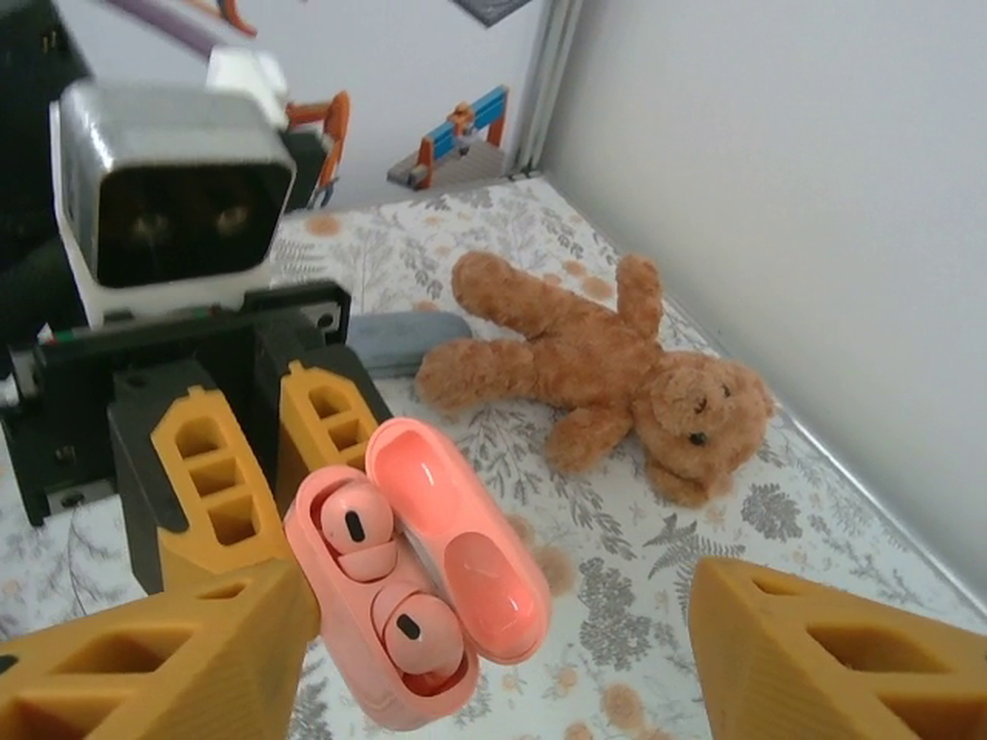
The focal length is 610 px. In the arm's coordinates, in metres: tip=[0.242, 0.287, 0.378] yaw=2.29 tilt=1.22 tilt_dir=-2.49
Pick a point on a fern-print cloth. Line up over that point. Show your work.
Fern-print cloth: pixel (611, 674)
Where the gripper would land: (456, 684)
Gap right in the picture ≈ 0.151 m
Gap up in the picture ≈ 0.101 m
Picture right, in the arm's axes = (cos(yaw), sin(yaw)) = (cos(2.29), sin(2.29)) = (-0.659, 0.752)
Picture up, in the arm's axes = (-sin(yaw), cos(yaw)) = (-0.752, -0.659)
Move = gap right × picture right + gap up × picture up = 0.151 × (-0.659, 0.752) + 0.101 × (-0.752, -0.659) = (-0.175, 0.047) m
Target = tip + move = (0.242, 0.287) + (-0.175, 0.047) = (0.067, 0.334) m
Length of the move = √((-0.175)² + 0.047²) = 0.181 m
Lined up to begin with (within 0.02 m)? 0.181 ≥ 0.02, so no
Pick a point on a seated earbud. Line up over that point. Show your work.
Seated earbud: pixel (358, 515)
Where the gripper would land: (456, 684)
Gap right in the picture ≈ -0.024 m
Gap up in the picture ≈ 0.027 m
Picture right, in the arm's axes = (cos(yaw), sin(yaw)) = (cos(2.29), sin(2.29)) = (-0.659, 0.752)
Picture up, in the arm's axes = (-sin(yaw), cos(yaw)) = (-0.752, -0.659)
Move = gap right × picture right + gap up × picture up = -0.024 × (-0.659, 0.752) + 0.027 × (-0.752, -0.659) = (-0.004, -0.036) m
Target = tip + move = (0.242, 0.287) + (-0.004, -0.036) = (0.238, 0.251) m
Length of the move = √((-0.004)² + (-0.036)²) = 0.036 m
Lined up to begin with (within 0.02 m)? 0.036 ≥ 0.02, so no
